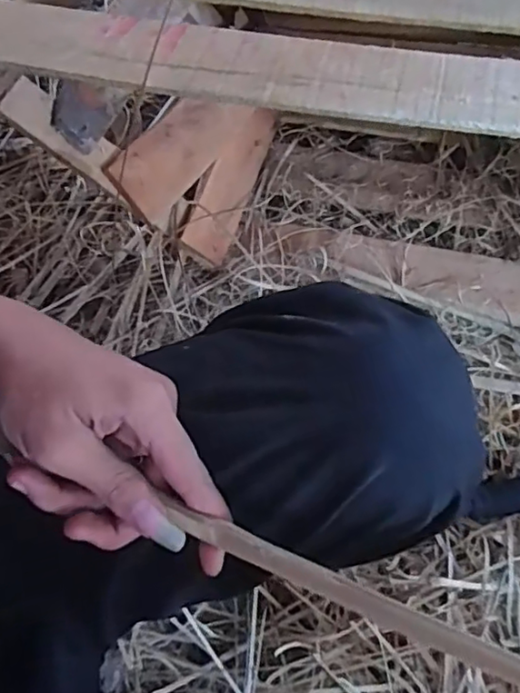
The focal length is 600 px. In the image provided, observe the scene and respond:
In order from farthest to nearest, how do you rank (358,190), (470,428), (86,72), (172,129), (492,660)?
1. (358,190)
2. (172,129)
3. (86,72)
4. (470,428)
5. (492,660)

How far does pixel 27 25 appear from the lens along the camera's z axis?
1.632 ft

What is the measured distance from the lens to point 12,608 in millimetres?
383

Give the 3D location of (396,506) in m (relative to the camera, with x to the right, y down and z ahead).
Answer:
(0.060, 0.066, 0.278)

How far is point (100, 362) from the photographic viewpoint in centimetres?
30.0

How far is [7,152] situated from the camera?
2.648 ft

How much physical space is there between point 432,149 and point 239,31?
38.3 centimetres

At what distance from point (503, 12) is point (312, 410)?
0.40 m

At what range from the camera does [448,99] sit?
0.43 metres

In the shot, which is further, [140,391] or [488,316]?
[488,316]

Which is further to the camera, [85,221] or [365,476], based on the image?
[85,221]

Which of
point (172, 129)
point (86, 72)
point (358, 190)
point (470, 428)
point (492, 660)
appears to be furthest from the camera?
point (358, 190)

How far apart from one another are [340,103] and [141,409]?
0.943ft

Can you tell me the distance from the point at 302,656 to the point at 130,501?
396mm

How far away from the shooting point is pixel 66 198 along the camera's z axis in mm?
772

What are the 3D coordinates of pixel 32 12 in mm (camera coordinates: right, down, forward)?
(-209, -307, 507)

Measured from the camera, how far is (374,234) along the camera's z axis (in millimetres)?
729

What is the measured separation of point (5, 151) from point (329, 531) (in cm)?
73.8

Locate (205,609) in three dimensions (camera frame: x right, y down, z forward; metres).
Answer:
(-0.053, 0.251, 0.650)

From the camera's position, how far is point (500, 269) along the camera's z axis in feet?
2.27

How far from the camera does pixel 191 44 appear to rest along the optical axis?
1.561ft

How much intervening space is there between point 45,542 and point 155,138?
0.42 m

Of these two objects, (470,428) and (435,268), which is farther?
(435,268)
